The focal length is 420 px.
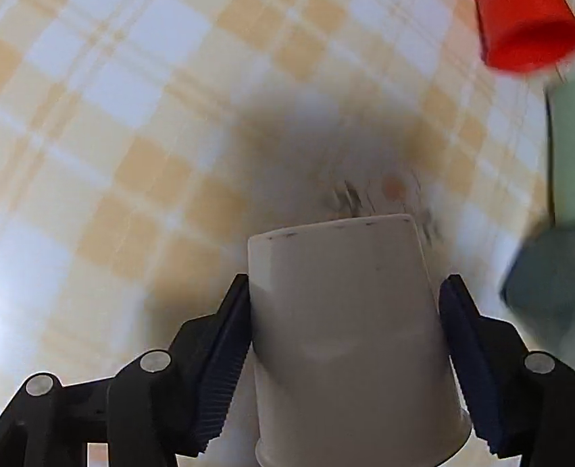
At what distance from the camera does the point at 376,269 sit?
96 mm

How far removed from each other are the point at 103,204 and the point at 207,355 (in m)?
0.078

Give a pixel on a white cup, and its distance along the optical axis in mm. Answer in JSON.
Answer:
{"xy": [349, 347], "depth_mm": 90}

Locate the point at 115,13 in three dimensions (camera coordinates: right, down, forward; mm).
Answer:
(-70, -81, 135)

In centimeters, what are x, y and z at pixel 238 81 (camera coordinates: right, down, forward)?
(-2.1, -5.9, 15.6)

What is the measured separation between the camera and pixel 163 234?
0.145m

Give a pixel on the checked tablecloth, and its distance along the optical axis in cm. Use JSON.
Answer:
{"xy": [78, 78], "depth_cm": 13.1}

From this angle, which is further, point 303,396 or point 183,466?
point 183,466

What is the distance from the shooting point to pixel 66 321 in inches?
5.13

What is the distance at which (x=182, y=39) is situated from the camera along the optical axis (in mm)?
147

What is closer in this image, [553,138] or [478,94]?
[478,94]

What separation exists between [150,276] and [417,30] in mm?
178

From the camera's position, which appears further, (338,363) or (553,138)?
(553,138)

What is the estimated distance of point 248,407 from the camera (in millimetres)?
157

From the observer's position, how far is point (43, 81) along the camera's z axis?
0.412ft

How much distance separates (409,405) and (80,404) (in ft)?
0.234

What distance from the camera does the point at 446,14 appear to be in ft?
0.670

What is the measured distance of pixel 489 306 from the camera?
211 mm

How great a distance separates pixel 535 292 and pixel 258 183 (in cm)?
15.1
